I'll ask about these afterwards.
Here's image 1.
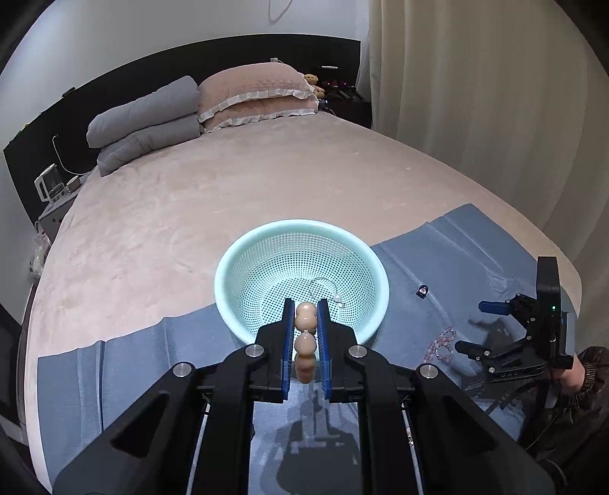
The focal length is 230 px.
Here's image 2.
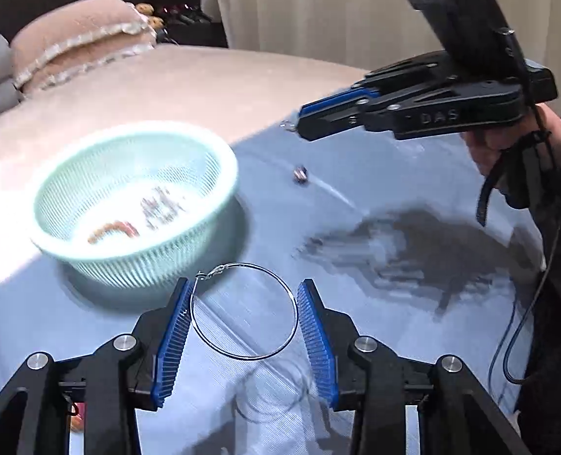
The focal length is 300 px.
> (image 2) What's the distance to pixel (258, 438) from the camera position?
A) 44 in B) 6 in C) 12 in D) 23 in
B
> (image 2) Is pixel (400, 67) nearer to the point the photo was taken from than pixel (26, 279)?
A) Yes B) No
A
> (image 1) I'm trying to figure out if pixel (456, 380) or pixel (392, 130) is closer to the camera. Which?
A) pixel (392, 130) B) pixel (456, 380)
B
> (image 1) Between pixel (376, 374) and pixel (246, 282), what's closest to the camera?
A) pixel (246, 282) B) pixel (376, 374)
B
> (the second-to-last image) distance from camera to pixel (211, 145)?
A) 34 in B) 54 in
A
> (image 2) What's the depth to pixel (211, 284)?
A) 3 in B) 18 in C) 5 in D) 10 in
D
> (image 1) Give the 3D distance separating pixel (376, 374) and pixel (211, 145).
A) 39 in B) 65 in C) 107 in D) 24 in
A
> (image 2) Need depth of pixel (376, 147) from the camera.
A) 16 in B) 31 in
A
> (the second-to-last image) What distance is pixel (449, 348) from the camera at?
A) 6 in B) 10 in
B
